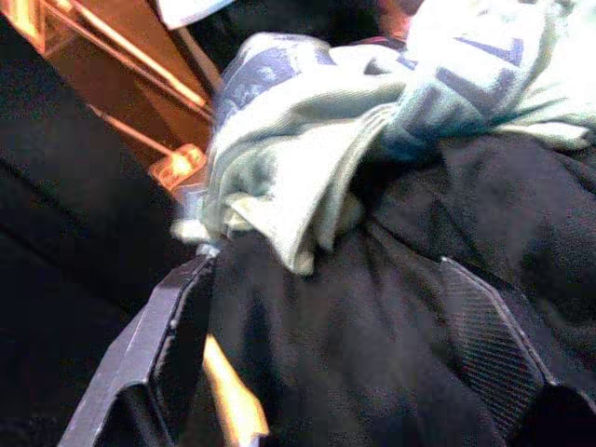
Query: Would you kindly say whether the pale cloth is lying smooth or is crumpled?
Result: The pale cloth is crumpled, with loose folds.
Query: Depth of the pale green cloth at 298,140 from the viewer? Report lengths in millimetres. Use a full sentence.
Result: The camera is separated from the pale green cloth at 298,140 by 140 millimetres.
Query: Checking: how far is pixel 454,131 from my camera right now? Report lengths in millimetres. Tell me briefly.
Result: Looking through the camera, pixel 454,131 is about 129 millimetres away.
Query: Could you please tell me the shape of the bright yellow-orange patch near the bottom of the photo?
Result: A narrow, slanted strip
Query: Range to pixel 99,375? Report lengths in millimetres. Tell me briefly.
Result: The depth of pixel 99,375 is 68 millimetres.
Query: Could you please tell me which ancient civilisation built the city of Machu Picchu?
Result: Machu Picchu was built by the Inca civilisation.
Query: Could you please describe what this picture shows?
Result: A close-up view shows a pale, bluish patterned cloth lying over dark fabric, with two dark ridged gripper fingers at the lower edge and an orange-brown area in the upper left.
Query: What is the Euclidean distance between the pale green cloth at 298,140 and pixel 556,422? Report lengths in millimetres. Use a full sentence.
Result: A straight line from the pale green cloth at 298,140 to pixel 556,422 would be 109 millimetres long.
